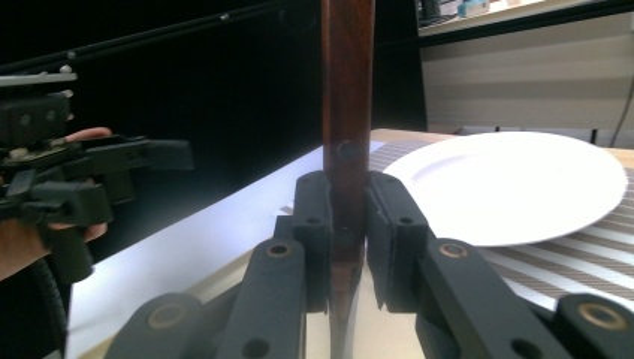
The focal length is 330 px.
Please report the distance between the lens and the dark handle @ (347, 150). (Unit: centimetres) Somewhere near 8.6 centimetres.
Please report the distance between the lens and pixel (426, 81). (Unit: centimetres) Somewhere near 159.8 centimetres.
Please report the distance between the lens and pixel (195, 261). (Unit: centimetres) Somewhere near 39.1 centimetres.
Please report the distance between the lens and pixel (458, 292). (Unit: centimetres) Somewhere near 5.6 centimetres.
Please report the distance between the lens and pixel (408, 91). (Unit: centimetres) Somewhere near 126.4 centimetres.
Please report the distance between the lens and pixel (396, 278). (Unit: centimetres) Somewhere near 7.7 centimetres.
